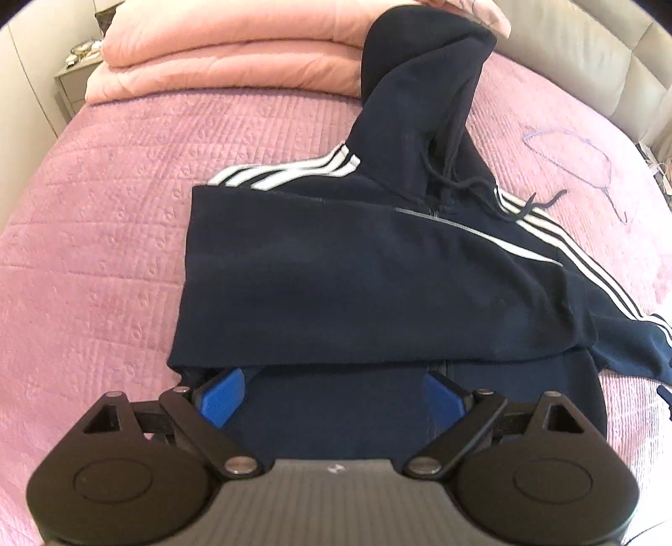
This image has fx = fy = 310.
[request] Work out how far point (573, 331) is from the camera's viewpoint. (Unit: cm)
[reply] It's about 28cm away.
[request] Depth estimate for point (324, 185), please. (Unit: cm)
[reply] Its depth is about 31cm.
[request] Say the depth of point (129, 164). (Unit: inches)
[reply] About 12in.
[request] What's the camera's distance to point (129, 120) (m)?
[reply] That's 0.35m.
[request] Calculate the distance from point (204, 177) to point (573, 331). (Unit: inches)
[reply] Somewhere around 19in.
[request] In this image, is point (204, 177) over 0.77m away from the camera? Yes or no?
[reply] No.
